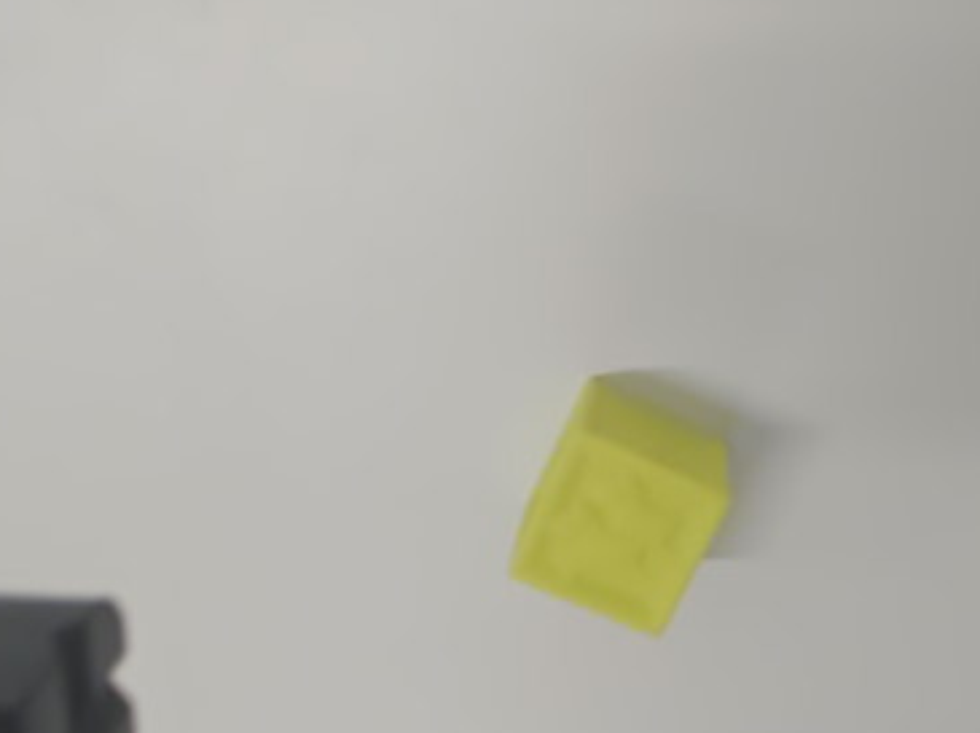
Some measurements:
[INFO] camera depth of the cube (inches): 16.8
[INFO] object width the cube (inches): 2.2
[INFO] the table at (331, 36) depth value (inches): 17.4
